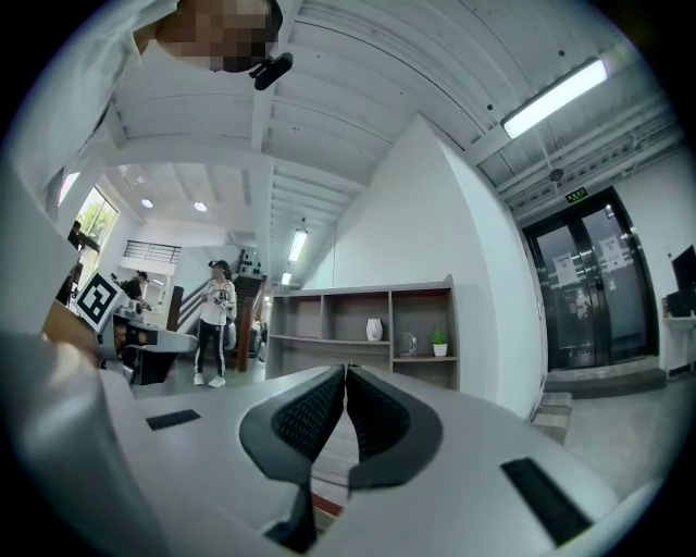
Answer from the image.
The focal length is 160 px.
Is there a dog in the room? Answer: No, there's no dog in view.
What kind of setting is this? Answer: It is a large indoor room with white walls, ceiling lights and a shelf unit.
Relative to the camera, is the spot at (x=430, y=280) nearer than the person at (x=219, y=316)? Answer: yes
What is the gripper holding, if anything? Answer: The gripper isn't holding anything.
